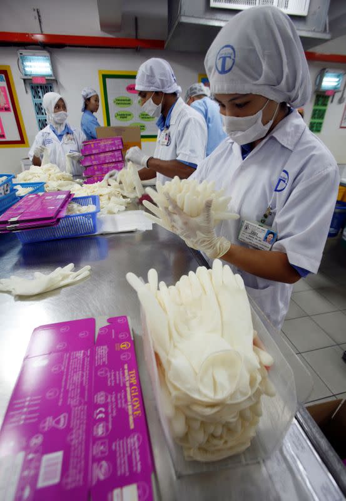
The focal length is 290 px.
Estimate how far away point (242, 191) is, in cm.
68.5
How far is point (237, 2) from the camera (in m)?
1.861
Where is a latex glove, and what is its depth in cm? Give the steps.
Location: (197, 230)
Edges: (167, 198), (225, 252)
Span in pixels = √((225 - 167)² + (252 - 198)²) = 79 px
True span ≈ 16.9 cm
Depth = focal length × true span / span in pixels = 290 × 16.9 / 79 = 62.0 cm
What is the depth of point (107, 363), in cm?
46.2
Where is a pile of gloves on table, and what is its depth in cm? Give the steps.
Location: (207, 359)
Edges: (188, 275), (226, 455)
Span in pixels = √((226 - 188)² + (455 - 275)²) = 184 px
True span ≈ 22.8 cm
Depth = focal length × true span / span in pixels = 290 × 22.8 / 184 = 35.9 cm
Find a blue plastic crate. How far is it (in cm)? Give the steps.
Location: (66, 225)
Edges: (22, 243), (99, 210)
Span in pixels = √((99 - 22)² + (243 - 210)²) = 84 px
True span ≈ 25.7 cm
Depth = focal length × true span / span in pixels = 290 × 25.7 / 84 = 88.7 cm
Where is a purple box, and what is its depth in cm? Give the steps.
Location: (102, 145)
Edges: (81, 149), (122, 141)
Span in pixels = √((122 - 81)² + (149 - 141)²) = 42 px
True span ≈ 22.1 cm
Depth = focal length × true span / span in pixels = 290 × 22.1 / 42 = 152.6 cm
